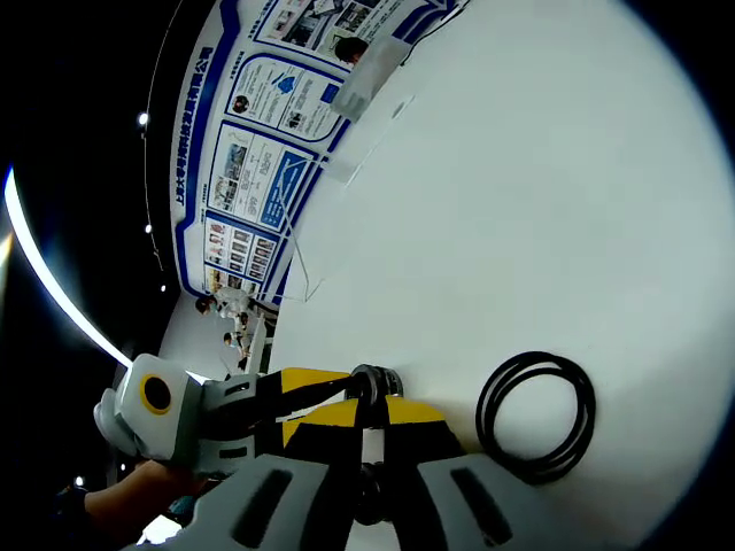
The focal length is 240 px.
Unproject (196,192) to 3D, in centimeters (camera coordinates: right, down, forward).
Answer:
(-201.0, -106.0, 210.5)

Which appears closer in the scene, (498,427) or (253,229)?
(498,427)

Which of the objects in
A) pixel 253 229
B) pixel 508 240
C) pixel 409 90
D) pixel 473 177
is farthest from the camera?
pixel 253 229

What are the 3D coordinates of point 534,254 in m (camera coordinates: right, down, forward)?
(0.069, -0.013, 0.087)

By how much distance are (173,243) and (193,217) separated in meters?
0.741

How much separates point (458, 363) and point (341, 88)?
1.082 m

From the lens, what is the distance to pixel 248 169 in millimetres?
2017

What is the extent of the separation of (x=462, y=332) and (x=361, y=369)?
6.8 cm

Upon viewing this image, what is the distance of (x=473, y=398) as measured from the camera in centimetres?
9.1

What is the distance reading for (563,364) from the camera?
0.061m

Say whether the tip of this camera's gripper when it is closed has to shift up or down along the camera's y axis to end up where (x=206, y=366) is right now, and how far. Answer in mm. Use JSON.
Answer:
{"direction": "down", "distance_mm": 1279}

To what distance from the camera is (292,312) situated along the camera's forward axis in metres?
0.552

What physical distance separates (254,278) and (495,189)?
3.735 m

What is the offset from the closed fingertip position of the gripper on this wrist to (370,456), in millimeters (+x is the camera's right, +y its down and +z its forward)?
(-5, 53, 8)

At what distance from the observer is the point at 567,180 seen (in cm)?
7.5

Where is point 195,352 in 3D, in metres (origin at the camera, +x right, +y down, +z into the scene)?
(-2.927, 1.133, 3.140)

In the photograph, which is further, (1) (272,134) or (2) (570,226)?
(1) (272,134)

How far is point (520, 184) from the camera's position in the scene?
10.1cm

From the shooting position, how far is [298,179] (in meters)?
2.201

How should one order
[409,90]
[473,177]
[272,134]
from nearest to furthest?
[473,177], [409,90], [272,134]

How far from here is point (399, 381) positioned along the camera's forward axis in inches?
5.42

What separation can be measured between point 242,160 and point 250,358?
1865 millimetres

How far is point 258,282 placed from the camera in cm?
345.7

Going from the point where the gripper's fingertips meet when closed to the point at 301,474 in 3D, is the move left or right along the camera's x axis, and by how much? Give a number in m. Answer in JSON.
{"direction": "left", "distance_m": 0.024}

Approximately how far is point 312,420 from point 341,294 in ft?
0.673

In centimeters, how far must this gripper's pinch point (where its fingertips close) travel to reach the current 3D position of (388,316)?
6.6

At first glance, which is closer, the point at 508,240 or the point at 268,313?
the point at 508,240
